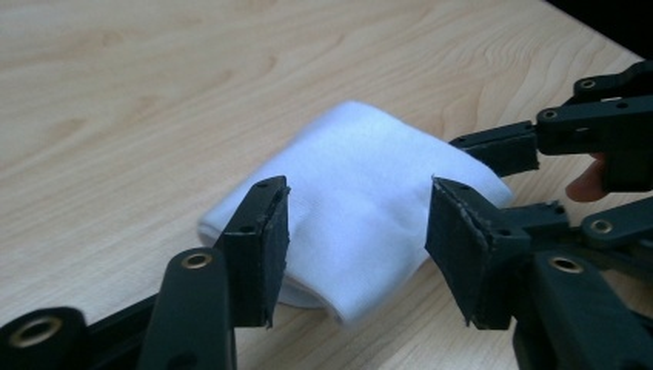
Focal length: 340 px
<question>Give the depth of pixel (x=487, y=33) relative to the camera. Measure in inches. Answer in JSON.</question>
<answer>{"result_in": 12.0}</answer>
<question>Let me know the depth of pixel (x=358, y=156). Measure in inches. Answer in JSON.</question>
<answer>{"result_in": 5.0}</answer>
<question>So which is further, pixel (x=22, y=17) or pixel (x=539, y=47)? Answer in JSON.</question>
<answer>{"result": "pixel (x=539, y=47)"}</answer>
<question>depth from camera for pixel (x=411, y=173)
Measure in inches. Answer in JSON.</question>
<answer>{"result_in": 4.9}</answer>
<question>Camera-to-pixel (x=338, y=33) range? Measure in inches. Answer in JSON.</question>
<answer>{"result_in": 10.1}</answer>
